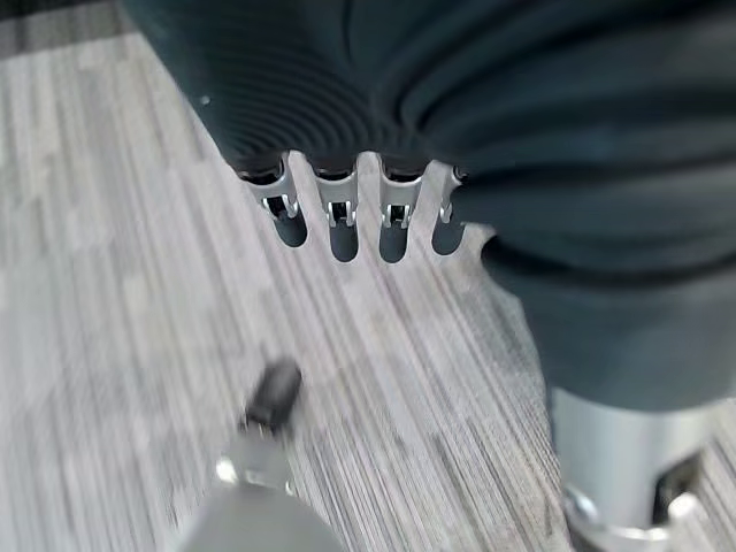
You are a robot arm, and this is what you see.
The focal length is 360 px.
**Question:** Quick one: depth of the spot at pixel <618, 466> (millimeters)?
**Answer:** Somewhere near 108 mm.

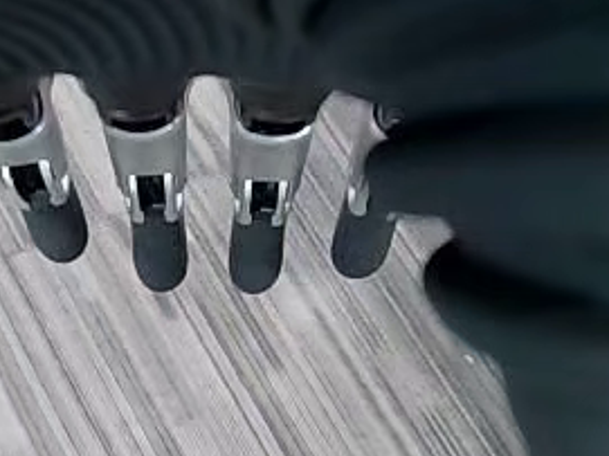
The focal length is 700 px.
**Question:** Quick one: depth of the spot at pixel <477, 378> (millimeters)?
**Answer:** Somewhere near 665 mm.

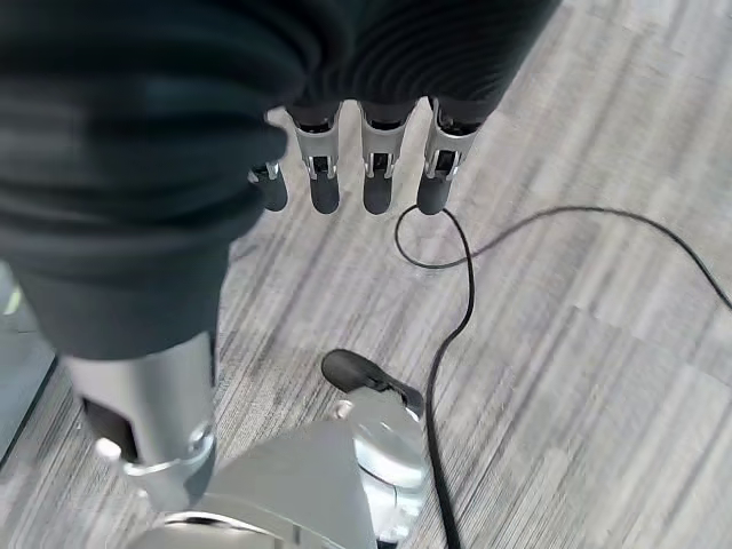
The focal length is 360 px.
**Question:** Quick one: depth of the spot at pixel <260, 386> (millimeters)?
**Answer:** Somewhere near 644 mm.

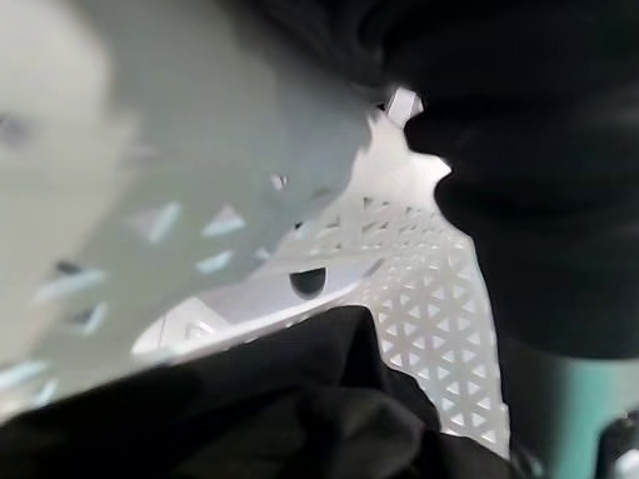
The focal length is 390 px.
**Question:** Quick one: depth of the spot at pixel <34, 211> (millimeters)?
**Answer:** Somewhere near 67 mm.

